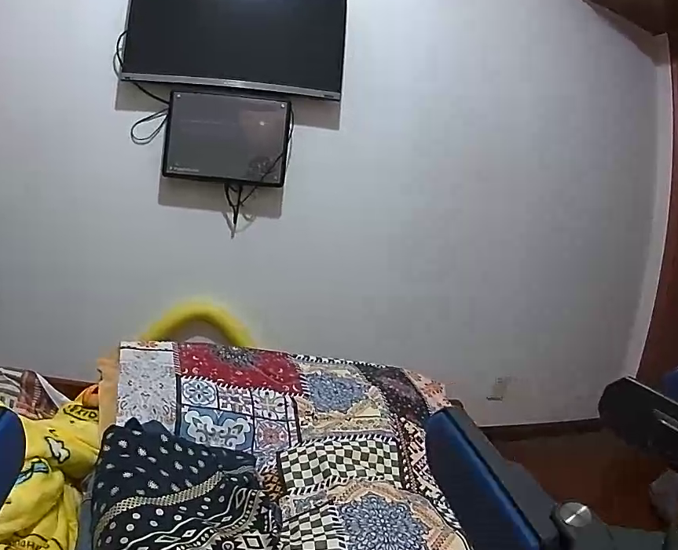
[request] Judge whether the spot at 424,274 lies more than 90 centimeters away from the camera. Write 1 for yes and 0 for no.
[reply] 1
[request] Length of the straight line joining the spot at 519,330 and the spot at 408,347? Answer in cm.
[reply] 51.9 centimeters
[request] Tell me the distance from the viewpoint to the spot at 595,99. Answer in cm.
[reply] 184.9 centimeters
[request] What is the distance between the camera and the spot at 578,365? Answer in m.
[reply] 2.075 meters
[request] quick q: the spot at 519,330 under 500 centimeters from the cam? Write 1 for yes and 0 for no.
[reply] 1
